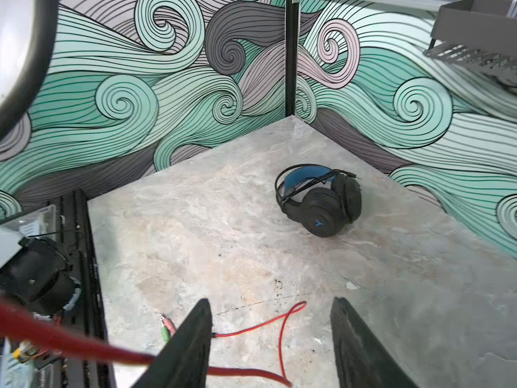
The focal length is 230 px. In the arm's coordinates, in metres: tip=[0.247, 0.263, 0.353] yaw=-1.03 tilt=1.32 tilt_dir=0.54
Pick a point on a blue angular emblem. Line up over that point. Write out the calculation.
Blue angular emblem: pixel (319, 223)
Going straight down, the gripper lands: below the picture
Error right in the picture ≈ 0.107 m
Error up in the picture ≈ 0.267 m
Picture right, in the arm's axes = (cos(yaw), sin(yaw)) = (cos(-1.03), sin(-1.03)) = (0.515, -0.857)
Picture up, in the arm's axes = (-sin(yaw), cos(yaw)) = (0.857, 0.515)
Move = error right × picture right + error up × picture up = 0.107 × (0.515, -0.857) + 0.267 × (0.857, 0.515) = (0.284, 0.046) m
Target = tip + move = (0.247, 0.263) + (0.284, 0.046) = (0.531, 0.309) m
Length of the move = √(0.284² + 0.046²) = 0.288 m
Already lined up (within 0.02 m)? 0.288 ≥ 0.02, so no
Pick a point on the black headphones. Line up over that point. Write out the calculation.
Black headphones: pixel (322, 201)
Going straight down, the gripper lands: below the picture
Error right in the picture ≈ 0.108 m
Error up in the picture ≈ 0.285 m
Picture right, in the arm's axes = (cos(yaw), sin(yaw)) = (cos(-1.03), sin(-1.03)) = (0.515, -0.857)
Picture up, in the arm's axes = (-sin(yaw), cos(yaw)) = (0.857, 0.515)
Move = error right × picture right + error up × picture up = 0.108 × (0.515, -0.857) + 0.285 × (0.857, 0.515) = (0.300, 0.054) m
Target = tip + move = (0.247, 0.263) + (0.300, 0.054) = (0.547, 0.317) m
Length of the move = √(0.300² + 0.054²) = 0.305 m
Already lined up (within 0.02 m)? 0.305 ≥ 0.02, so no
